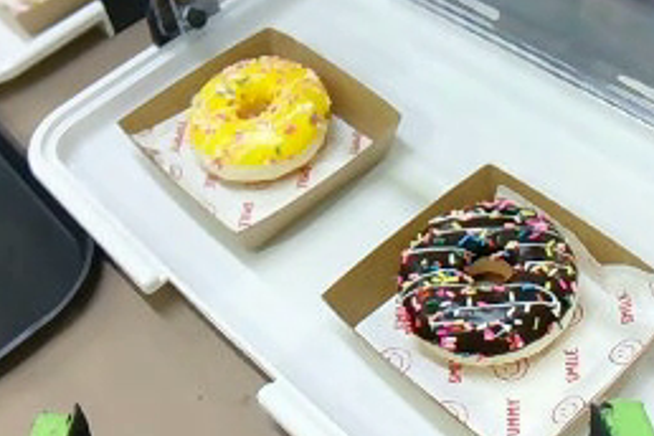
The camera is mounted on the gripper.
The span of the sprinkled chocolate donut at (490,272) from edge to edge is 9 centimeters.
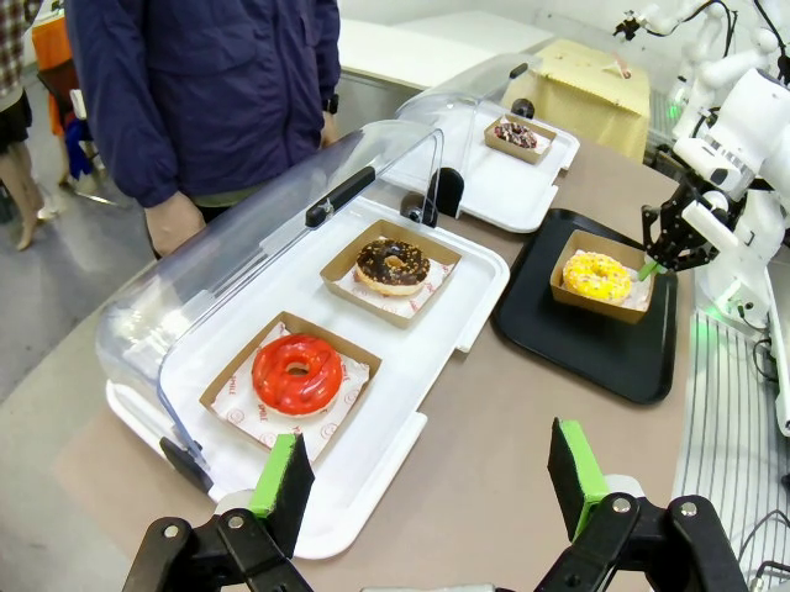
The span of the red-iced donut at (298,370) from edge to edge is 9 centimeters.
